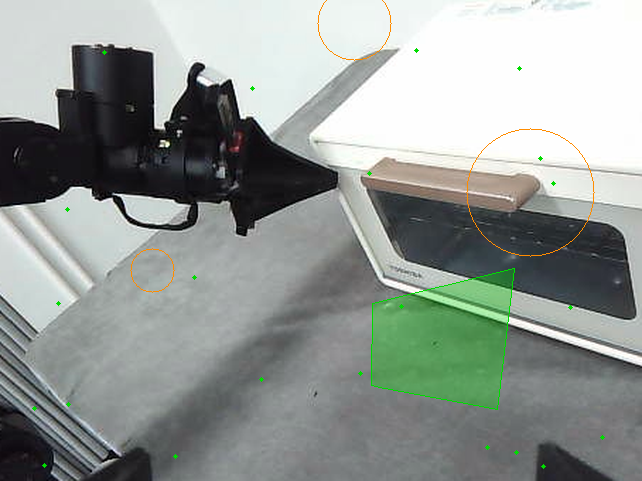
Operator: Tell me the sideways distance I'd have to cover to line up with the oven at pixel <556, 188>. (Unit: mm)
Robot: 131 millimetres to the right
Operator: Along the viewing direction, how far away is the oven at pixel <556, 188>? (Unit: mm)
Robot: 388 millimetres
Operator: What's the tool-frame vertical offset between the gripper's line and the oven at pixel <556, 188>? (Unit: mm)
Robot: 2 millimetres up
